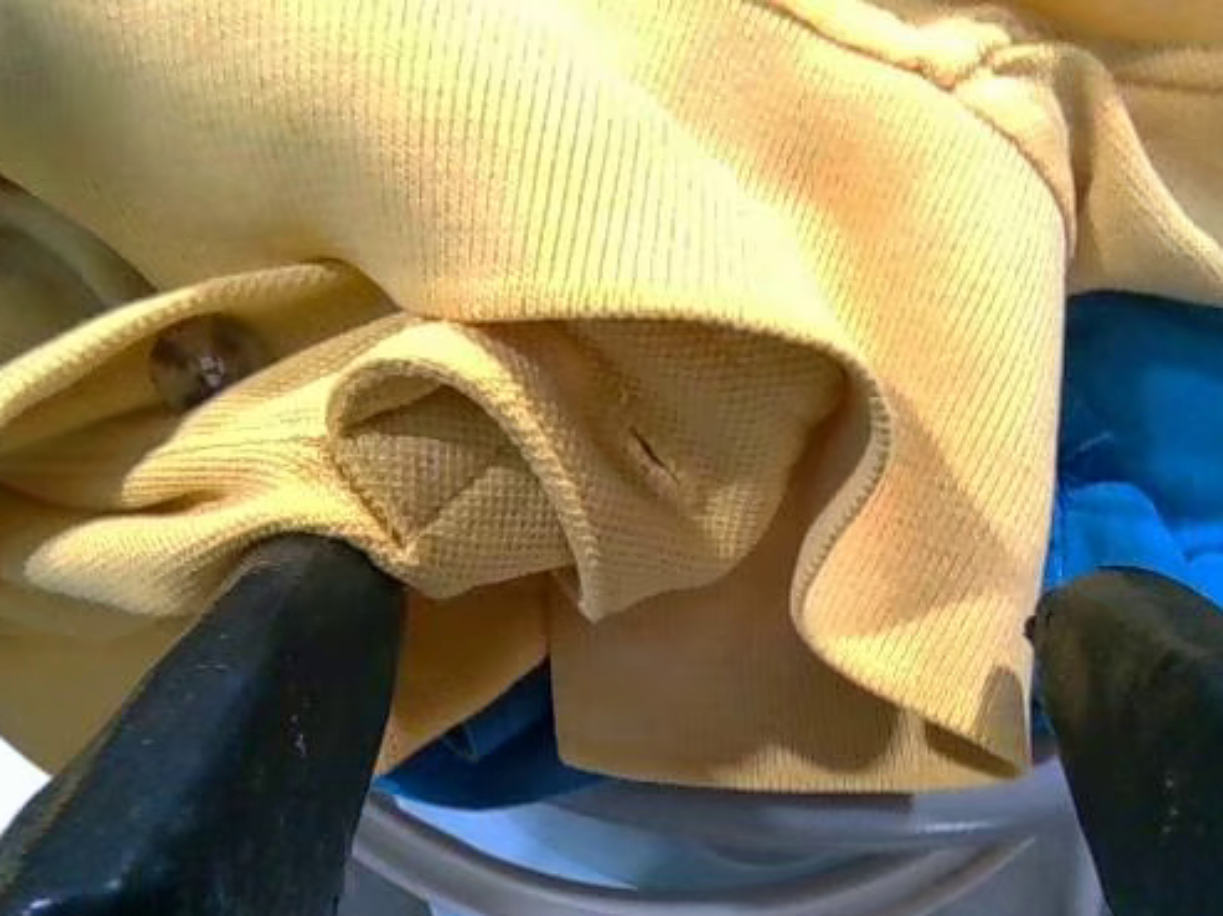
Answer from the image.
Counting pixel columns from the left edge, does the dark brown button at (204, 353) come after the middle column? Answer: no
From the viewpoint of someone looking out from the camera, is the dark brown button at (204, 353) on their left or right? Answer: left
